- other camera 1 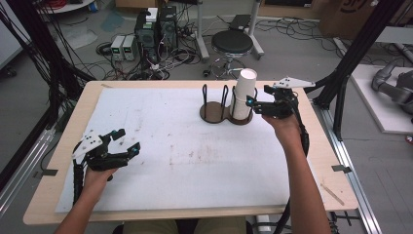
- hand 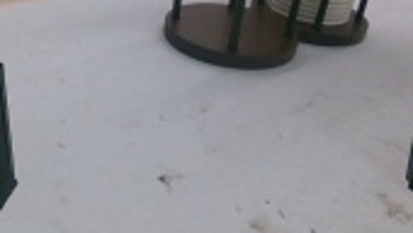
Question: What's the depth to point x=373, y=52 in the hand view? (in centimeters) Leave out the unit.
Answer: 46.2

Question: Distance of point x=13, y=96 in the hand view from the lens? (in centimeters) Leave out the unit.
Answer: 30.3

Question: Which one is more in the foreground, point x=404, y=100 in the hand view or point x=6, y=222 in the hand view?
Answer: point x=6, y=222 in the hand view

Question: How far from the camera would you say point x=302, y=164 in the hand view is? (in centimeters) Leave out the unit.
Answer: 29.5

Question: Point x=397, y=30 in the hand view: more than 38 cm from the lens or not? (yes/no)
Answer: yes

